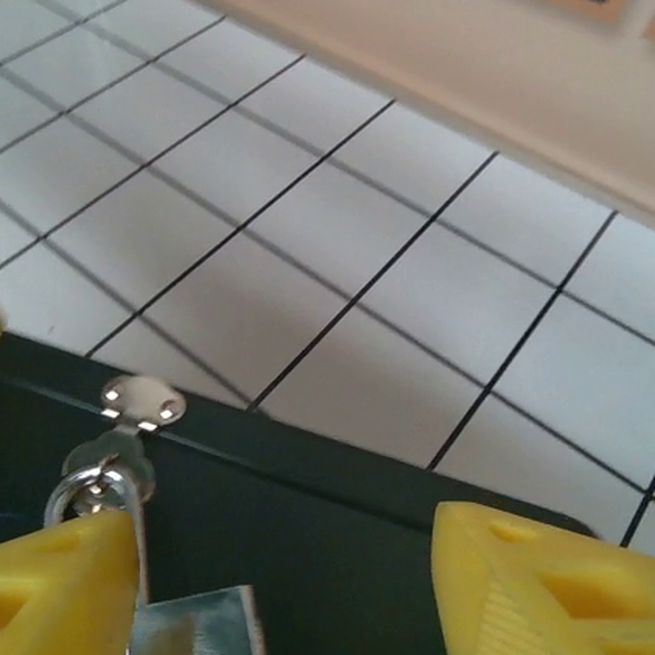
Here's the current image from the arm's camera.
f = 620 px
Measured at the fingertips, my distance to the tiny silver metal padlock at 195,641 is 58 millimeters.
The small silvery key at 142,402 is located 78 millimeters from the end effector's fingertips.
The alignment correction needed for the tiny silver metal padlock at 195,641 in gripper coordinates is 18 millimeters to the left and 52 millimeters down.
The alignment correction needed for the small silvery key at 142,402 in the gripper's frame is 36 millimeters to the left and 21 millimeters down.
